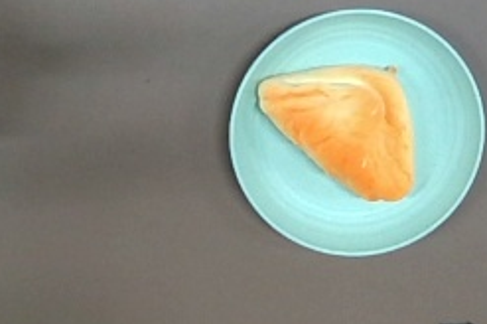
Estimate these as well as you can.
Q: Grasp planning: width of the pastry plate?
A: approximately 20.0 cm
